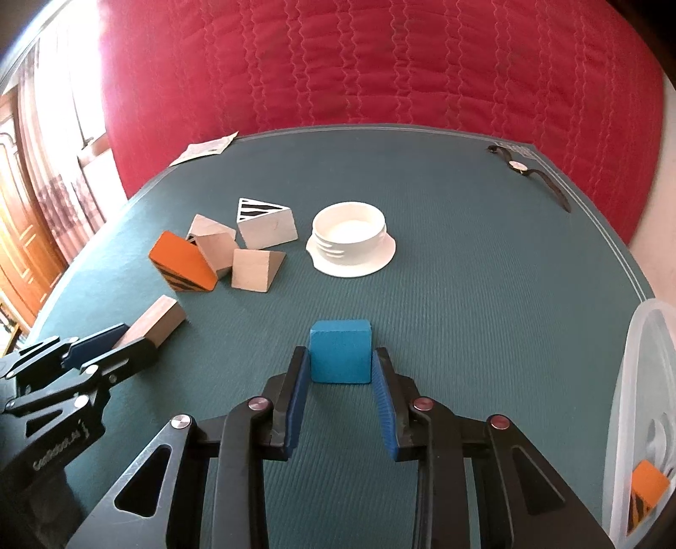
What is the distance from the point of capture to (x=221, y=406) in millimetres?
119

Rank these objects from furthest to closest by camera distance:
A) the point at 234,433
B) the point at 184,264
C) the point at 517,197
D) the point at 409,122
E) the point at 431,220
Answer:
1. the point at 409,122
2. the point at 517,197
3. the point at 431,220
4. the point at 184,264
5. the point at 234,433

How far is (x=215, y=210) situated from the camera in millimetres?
257

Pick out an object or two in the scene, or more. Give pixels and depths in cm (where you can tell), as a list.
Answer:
- blue cube (340, 357): 12.3 cm
- white ring (351, 238)
- clear bin (641, 380)

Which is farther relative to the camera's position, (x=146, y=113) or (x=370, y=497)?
(x=146, y=113)

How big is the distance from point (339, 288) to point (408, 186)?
152mm

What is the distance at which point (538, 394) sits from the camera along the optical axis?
0.10 m

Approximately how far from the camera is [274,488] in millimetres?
91

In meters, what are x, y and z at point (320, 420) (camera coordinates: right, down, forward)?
(-0.009, 0.064, 0.113)

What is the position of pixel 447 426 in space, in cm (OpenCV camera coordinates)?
(3.2, 4.1, 6.4)

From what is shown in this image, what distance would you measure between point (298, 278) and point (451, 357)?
0.11 meters

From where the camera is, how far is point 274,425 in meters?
0.07

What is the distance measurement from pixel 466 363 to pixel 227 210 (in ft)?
0.85

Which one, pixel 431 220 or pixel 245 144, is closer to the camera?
pixel 431 220

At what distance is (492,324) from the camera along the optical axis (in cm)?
13.7

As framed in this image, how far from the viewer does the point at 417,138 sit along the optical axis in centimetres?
36.2

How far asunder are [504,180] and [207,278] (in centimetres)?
34.0

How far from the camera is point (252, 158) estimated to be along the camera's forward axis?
35.8 centimetres
